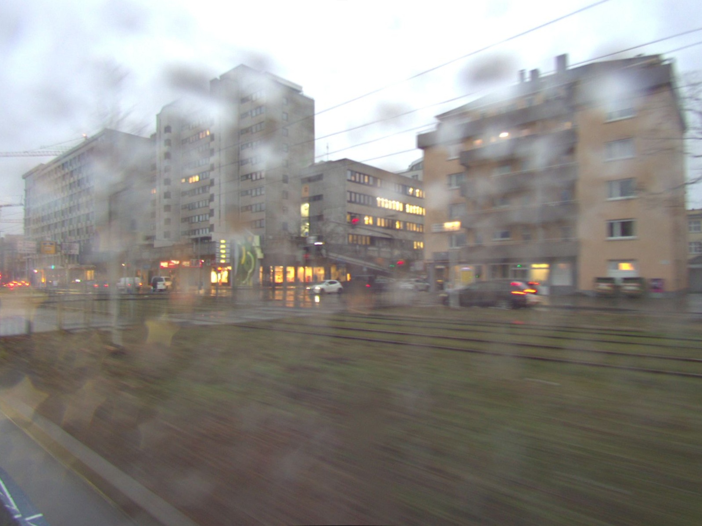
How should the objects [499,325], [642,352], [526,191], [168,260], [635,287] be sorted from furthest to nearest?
[168,260] → [526,191] → [635,287] → [499,325] → [642,352]

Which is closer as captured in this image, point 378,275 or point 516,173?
point 516,173

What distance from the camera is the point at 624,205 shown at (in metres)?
30.7

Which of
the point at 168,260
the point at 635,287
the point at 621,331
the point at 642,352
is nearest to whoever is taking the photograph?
the point at 642,352

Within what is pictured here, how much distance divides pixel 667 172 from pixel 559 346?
88.0 ft

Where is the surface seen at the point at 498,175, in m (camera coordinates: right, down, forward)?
(12.80, -7.43, 38.20)

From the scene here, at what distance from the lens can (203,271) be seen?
6527 cm

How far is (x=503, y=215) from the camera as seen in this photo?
3618 cm

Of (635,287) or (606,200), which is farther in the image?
(606,200)

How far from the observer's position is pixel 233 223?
79155 millimetres

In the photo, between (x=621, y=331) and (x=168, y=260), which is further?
(x=168, y=260)

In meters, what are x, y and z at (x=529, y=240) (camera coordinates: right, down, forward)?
(14.75, -1.83, 36.32)

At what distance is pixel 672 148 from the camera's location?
2719 centimetres

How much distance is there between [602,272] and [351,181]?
4880 cm

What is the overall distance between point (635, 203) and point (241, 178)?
63837 millimetres

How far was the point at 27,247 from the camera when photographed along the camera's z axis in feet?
212

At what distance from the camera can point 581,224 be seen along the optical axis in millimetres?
32555

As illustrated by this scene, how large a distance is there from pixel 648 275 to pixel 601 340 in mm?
24516

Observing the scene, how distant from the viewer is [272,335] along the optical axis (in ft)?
38.0

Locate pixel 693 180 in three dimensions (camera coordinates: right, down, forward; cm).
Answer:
(1924, -451, 2491)

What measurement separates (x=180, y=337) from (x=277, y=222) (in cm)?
6606

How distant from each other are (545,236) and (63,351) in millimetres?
34350

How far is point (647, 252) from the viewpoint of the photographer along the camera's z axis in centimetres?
2986
